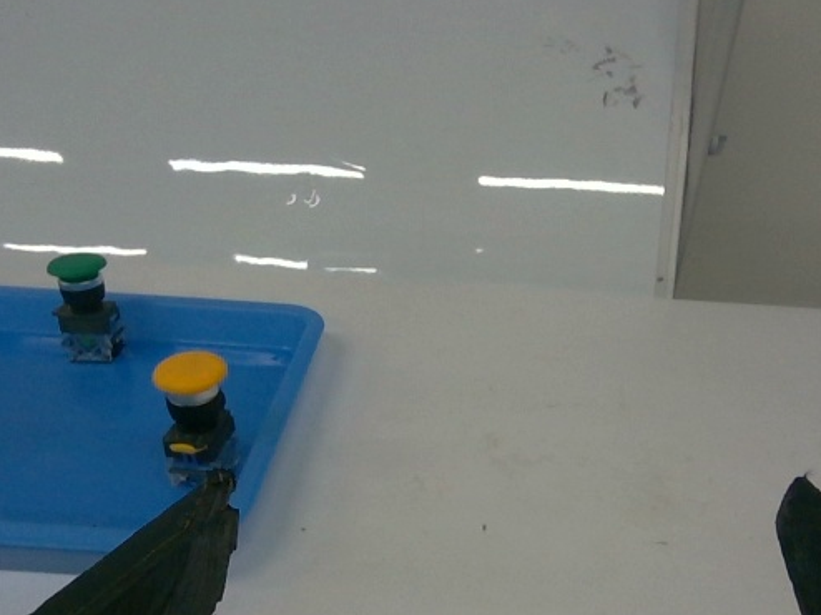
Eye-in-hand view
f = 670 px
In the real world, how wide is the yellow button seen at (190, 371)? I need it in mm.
About 39 mm.

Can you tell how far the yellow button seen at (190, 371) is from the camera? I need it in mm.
Roughly 361 mm.

